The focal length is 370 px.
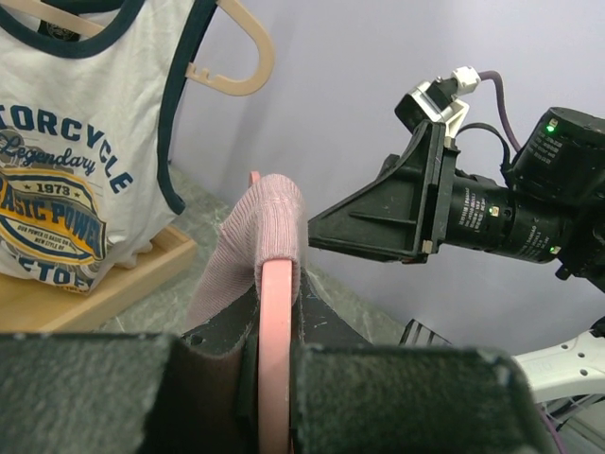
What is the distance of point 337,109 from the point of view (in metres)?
0.720

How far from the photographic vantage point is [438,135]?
10.23 inches

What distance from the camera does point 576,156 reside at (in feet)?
0.797

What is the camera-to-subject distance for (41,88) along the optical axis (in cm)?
39.0

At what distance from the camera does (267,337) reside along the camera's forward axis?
0.265ft

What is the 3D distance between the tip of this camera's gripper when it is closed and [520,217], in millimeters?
216

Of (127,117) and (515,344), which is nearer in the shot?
(127,117)

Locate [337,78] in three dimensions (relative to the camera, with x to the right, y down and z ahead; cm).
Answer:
(6.8, -28.6, 70.1)

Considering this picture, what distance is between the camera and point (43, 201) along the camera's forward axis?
454 millimetres

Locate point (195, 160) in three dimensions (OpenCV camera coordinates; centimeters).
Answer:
(-26.5, -17.3, 92.5)

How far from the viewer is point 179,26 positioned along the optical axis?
36.3 centimetres

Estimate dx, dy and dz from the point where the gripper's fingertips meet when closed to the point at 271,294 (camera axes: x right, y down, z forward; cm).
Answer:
(-0.1, -0.2, -6.1)

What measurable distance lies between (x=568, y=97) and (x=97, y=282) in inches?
29.81

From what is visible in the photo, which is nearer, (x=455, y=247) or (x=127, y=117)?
(x=127, y=117)

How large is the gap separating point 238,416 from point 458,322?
0.789 metres

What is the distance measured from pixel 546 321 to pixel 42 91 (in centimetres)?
84.6

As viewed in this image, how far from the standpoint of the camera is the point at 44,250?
473 mm

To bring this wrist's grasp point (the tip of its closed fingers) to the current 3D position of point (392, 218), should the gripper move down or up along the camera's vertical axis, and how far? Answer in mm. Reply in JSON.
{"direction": "up", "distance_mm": 26}

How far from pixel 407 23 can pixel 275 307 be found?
0.669m

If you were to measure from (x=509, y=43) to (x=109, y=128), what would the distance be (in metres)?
0.583

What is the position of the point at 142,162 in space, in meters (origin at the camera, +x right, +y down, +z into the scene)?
(-0.181, -0.076, 0.419)

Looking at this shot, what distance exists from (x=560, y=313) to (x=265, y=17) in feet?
2.583

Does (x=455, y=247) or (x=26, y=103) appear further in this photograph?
(x=455, y=247)

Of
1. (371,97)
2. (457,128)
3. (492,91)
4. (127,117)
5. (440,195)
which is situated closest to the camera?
(440,195)

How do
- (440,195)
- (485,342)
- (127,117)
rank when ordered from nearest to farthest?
(440,195), (127,117), (485,342)

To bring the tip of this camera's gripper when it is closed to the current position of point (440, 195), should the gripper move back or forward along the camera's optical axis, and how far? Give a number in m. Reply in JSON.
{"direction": "forward", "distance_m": 0.116}

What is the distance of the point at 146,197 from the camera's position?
45.3cm
